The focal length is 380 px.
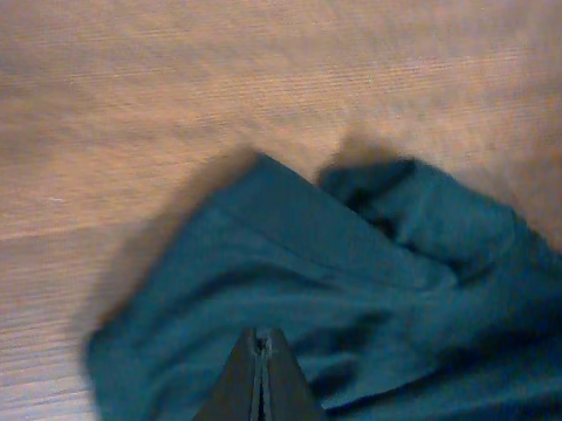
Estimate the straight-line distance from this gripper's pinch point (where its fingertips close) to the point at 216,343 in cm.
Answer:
10.1

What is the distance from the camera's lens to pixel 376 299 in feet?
0.652

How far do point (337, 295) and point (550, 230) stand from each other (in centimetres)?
12.9

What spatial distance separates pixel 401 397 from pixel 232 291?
106mm

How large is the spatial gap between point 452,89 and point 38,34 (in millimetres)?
209

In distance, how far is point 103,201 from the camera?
17.7cm

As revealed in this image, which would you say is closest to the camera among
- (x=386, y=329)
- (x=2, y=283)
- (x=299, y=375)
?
(x=299, y=375)

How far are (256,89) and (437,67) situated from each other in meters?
0.098

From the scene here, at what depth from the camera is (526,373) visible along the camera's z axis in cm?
20.9

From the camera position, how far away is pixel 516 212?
21.3 cm

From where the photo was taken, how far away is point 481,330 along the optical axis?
21.1cm

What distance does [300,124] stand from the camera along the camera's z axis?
19.3 centimetres

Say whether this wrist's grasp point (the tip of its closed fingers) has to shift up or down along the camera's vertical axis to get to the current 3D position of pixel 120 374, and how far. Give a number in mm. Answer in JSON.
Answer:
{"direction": "down", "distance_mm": 46}

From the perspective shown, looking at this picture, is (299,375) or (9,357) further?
(9,357)

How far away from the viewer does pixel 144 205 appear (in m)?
0.181

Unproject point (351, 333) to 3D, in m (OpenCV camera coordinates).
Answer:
(0.037, 0.064, 0.199)

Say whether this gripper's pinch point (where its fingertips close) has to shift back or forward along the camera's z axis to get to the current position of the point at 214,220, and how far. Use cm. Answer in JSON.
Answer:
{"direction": "forward", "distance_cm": 8.9}

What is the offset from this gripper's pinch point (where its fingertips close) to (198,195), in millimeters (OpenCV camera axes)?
(-36, -41, 90)

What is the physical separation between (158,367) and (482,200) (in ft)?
0.609

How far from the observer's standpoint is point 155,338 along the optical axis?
0.597 feet

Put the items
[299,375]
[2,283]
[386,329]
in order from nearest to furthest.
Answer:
[299,375] < [2,283] < [386,329]

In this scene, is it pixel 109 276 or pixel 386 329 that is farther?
pixel 386 329

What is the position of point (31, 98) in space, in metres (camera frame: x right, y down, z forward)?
(-0.117, -0.052, 0.171)

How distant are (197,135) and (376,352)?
0.145 m

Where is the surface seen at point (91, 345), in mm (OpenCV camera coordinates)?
(-91, 65, 177)

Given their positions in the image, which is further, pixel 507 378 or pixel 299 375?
pixel 507 378

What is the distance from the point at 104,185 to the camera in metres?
0.177
